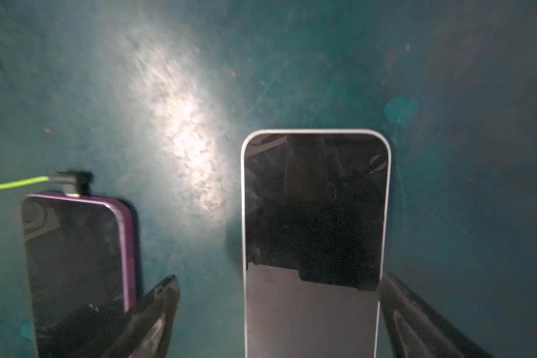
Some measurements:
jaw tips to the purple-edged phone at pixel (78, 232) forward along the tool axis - 1.4 inches
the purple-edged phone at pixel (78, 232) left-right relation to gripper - left
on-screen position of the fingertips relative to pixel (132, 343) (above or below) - above
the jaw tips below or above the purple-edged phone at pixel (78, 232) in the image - below
